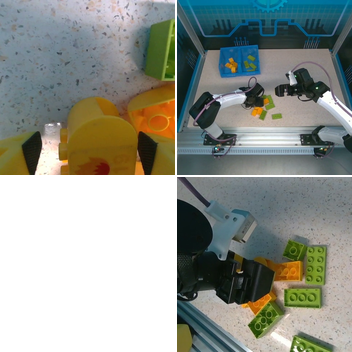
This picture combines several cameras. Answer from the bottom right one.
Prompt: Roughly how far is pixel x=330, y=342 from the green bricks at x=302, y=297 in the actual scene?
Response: 0.08 m

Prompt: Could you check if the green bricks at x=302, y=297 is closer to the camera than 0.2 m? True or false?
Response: false

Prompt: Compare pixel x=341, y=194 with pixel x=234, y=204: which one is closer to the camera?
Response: pixel x=341, y=194

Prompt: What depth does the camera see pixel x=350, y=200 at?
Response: 0.29 m

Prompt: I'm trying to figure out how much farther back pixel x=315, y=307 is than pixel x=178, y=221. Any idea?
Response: 0.12 m

